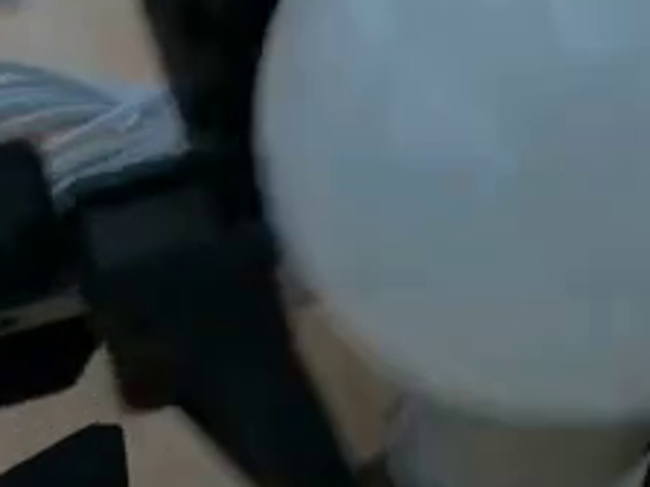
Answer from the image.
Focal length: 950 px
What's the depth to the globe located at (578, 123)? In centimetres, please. 7
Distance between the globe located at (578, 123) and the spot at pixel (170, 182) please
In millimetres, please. 93
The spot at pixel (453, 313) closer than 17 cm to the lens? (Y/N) Y
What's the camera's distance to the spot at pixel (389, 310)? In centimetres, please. 8
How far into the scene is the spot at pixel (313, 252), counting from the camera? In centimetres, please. 8
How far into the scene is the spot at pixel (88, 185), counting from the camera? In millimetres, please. 151
